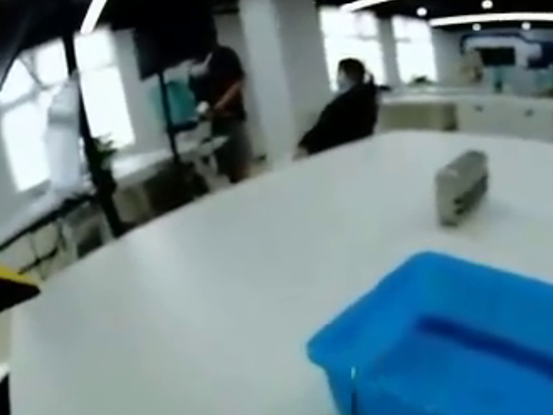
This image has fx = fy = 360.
Check whether the distance from the camera to point 478,222 exceeds 24 inches. Format: JSON
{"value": false}
How far is point 395,313 located from point 98,68? In inches, please. Format: JSON
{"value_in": 173.1}
Please identify which of point 68,108 and point 237,266 is nearest the camera. Format: JSON
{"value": "point 237,266"}
Which sits further from the lens, point 98,68 or point 294,392? Format: JSON
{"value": "point 98,68"}
Work out how far point 236,105 is from point 68,108. In inches, please. Format: JSON
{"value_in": 71.0}
Point 236,105 closer than point 395,313? Format: JSON
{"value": false}
Please compute the straight-line distance between point 294,392 and point 237,266. In inches, please. Format: JSON
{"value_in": 8.5}
